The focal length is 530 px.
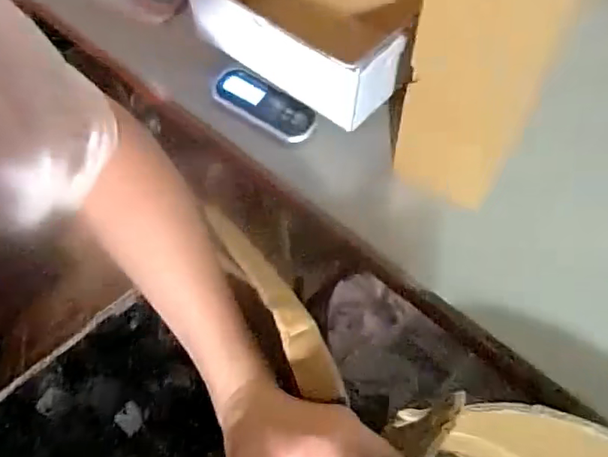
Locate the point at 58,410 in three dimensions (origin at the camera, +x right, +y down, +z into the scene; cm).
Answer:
(-30.3, 22.4, 65.5)

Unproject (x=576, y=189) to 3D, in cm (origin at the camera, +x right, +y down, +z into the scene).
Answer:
(26.2, -3.8, 50.9)

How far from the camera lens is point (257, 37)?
57.6 centimetres

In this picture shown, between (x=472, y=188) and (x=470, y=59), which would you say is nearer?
(x=470, y=59)

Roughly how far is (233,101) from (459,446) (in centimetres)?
46.9

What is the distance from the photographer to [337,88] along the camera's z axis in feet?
1.78

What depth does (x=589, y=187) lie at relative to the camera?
0.51 meters

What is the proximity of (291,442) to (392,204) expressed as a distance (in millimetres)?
322

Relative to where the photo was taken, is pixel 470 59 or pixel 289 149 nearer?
pixel 470 59

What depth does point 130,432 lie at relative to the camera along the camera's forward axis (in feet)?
2.20

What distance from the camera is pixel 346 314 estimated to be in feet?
3.53

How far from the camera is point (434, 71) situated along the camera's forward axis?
484 millimetres

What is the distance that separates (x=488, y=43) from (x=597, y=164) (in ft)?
0.58

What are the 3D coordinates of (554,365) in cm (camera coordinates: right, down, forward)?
(24.7, 13.5, 52.2)

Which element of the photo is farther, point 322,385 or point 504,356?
point 504,356

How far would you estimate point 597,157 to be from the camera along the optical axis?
523 mm

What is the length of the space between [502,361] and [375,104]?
29.7cm

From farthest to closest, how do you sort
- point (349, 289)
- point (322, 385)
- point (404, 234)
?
point (349, 289)
point (404, 234)
point (322, 385)

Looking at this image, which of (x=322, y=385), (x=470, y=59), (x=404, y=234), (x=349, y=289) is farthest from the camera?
(x=349, y=289)

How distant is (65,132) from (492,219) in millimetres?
408

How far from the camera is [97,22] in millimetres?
733

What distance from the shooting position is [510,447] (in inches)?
20.85

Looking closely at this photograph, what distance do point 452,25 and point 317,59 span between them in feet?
0.46
